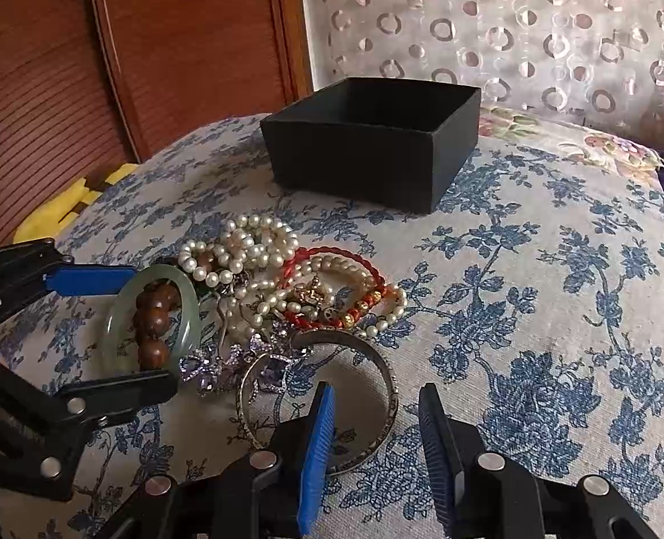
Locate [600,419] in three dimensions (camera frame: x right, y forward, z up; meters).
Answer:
(0.109, 0.103, -0.059)

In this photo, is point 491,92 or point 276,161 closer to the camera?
point 276,161

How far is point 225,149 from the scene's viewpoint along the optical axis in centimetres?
36.6

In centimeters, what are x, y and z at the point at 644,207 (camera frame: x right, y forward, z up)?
(24.7, 19.6, 6.0)

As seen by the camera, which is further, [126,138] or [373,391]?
[126,138]

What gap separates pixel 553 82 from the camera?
4.778 feet

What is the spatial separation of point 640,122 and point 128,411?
2283mm

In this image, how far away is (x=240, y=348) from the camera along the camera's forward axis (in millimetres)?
144

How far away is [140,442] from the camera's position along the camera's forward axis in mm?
132

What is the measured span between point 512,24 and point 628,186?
6.038 feet

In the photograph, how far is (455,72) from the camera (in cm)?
174.0

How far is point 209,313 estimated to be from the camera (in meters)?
0.18

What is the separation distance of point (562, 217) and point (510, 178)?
0.189ft

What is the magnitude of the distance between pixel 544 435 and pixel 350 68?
7.805 ft

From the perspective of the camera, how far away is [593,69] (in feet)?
4.14

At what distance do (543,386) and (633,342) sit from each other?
6.2 cm

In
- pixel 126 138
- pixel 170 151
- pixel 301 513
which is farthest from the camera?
pixel 126 138

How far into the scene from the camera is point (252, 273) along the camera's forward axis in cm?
19.2

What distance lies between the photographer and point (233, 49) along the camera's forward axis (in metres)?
1.01

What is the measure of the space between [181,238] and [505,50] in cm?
201.9

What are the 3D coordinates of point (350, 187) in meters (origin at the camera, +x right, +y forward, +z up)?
(0.011, 0.232, 0.055)

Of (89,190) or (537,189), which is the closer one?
(537,189)

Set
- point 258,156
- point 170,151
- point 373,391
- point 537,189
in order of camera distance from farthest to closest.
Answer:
point 170,151, point 258,156, point 537,189, point 373,391
